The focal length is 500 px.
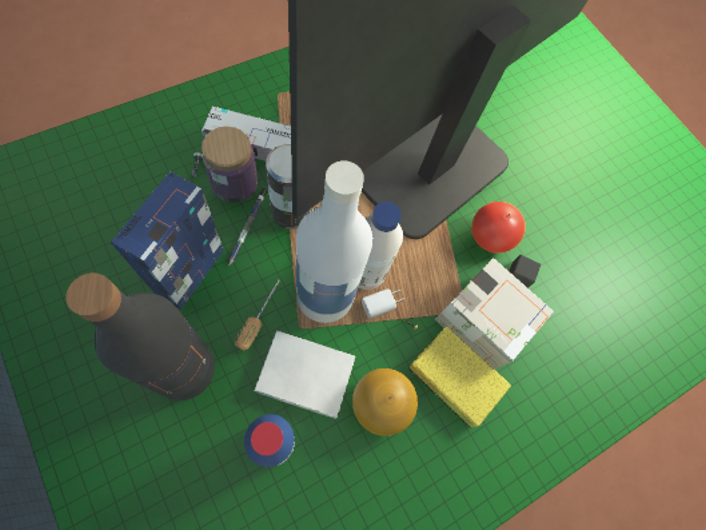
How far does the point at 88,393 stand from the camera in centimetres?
59.6

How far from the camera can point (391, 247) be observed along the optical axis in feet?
1.833

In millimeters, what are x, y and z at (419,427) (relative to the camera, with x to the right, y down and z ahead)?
(82, 201, 620)

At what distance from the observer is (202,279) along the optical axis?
2.156 feet

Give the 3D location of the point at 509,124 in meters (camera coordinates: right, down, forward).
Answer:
(0.253, -0.227, 0.805)

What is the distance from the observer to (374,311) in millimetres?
646

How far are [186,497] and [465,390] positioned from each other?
1.133ft

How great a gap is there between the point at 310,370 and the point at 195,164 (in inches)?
13.26

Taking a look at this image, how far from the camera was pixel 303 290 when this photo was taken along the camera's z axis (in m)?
0.570

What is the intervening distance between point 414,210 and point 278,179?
226 mm

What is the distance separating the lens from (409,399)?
56.7 cm

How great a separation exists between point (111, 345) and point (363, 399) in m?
0.279

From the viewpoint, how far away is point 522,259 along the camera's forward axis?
0.684m

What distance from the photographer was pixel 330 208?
412 millimetres

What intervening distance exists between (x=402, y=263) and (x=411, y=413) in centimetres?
21.1

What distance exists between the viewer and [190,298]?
0.649 metres

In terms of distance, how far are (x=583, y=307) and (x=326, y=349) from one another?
368 millimetres

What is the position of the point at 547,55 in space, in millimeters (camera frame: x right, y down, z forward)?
(341, -367, 869)
